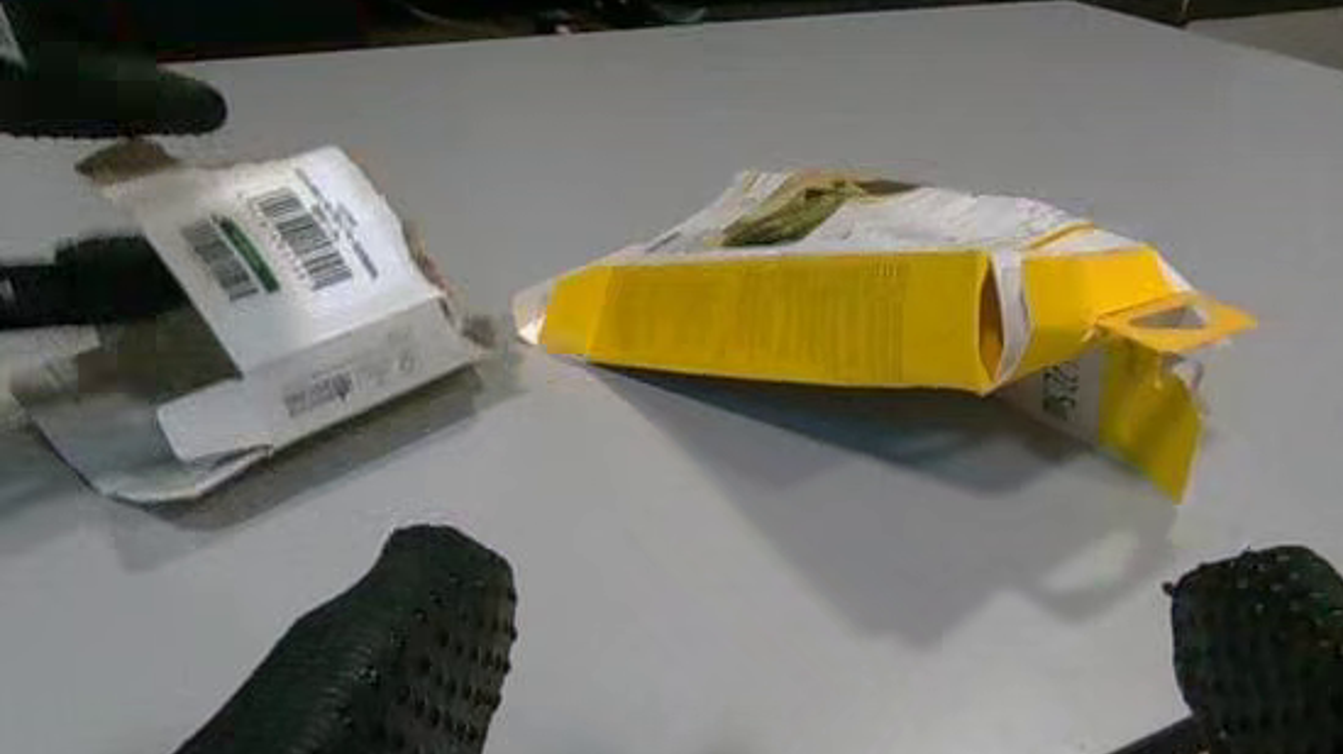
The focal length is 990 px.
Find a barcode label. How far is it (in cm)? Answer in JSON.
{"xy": [301, 230], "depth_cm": 25.8}
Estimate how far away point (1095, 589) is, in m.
0.242
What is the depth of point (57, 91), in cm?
24.2
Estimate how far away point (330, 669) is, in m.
0.070
